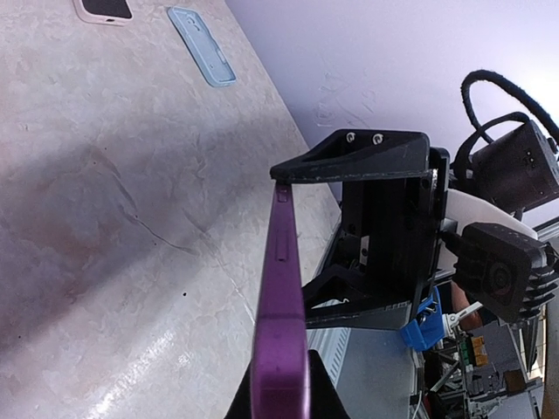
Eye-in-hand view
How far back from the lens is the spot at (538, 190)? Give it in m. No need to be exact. about 0.17 m
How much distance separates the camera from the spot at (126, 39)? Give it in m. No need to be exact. about 0.28 m
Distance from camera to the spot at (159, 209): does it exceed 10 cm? yep
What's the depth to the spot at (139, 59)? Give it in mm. about 292 mm
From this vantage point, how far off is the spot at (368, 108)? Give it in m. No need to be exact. about 0.66 m
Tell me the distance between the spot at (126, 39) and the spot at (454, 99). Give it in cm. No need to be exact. about 64 cm
